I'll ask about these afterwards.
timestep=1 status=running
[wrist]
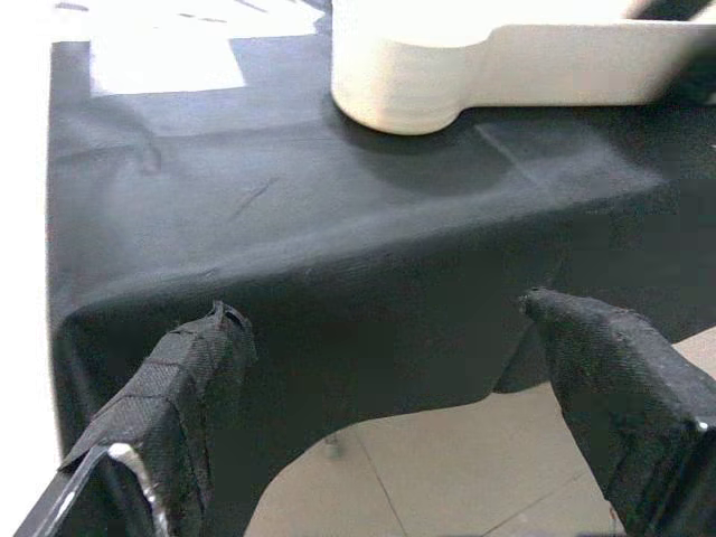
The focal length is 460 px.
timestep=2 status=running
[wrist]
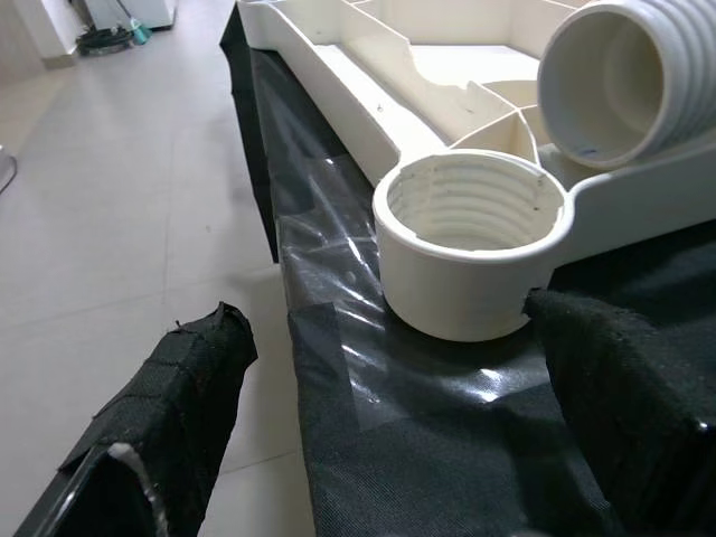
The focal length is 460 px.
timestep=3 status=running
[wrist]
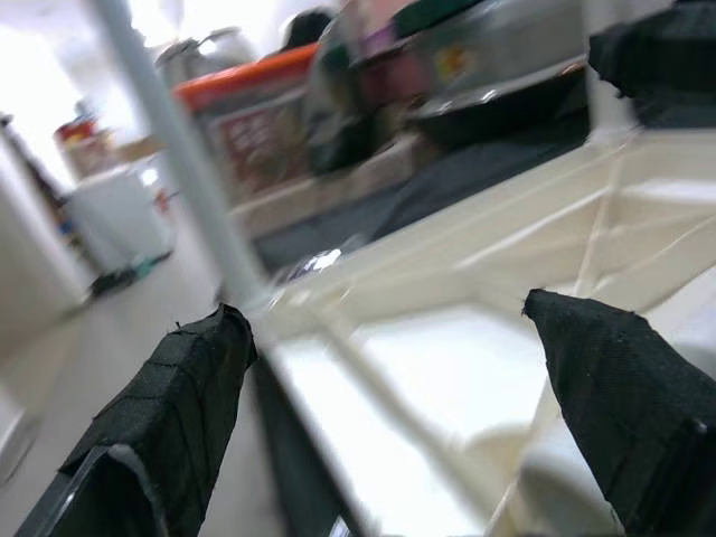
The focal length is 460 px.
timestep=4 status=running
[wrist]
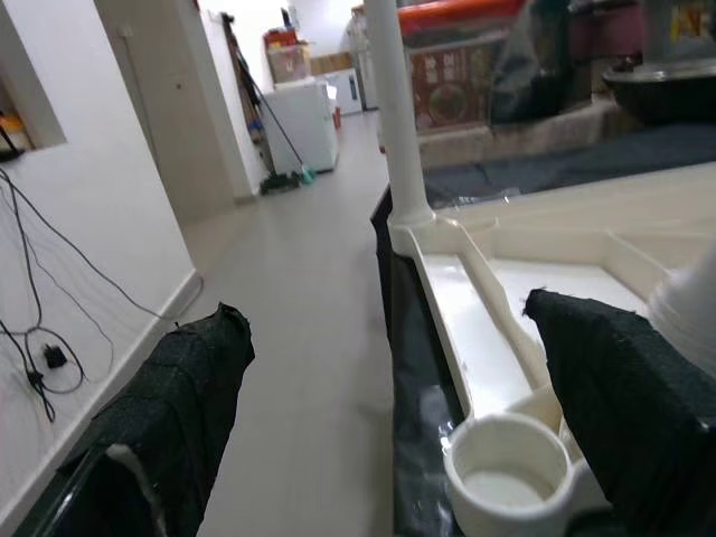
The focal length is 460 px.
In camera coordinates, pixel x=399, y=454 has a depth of 27.5 cm.
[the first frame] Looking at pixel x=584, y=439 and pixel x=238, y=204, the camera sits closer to pixel x=584, y=439.
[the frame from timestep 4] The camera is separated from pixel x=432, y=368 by 33.7 cm.
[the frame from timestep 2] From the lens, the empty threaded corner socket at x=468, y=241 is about 17.1 cm away.
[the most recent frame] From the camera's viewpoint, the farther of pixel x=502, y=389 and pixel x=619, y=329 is pixel x=502, y=389.
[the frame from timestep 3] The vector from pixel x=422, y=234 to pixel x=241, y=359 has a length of 37.9 cm.
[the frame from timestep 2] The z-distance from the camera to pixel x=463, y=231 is 17.0 cm.
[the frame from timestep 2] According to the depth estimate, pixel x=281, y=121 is 28.0 cm from the camera.
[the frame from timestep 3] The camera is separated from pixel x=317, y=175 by 107.4 cm.
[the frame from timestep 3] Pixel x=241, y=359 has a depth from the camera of 9.7 cm.
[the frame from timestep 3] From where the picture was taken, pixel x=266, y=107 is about 102.9 cm away.
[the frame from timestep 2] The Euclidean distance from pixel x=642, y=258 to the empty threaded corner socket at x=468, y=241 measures 6.3 cm.
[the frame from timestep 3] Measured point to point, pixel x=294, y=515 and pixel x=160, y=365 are 21.2 cm apart.
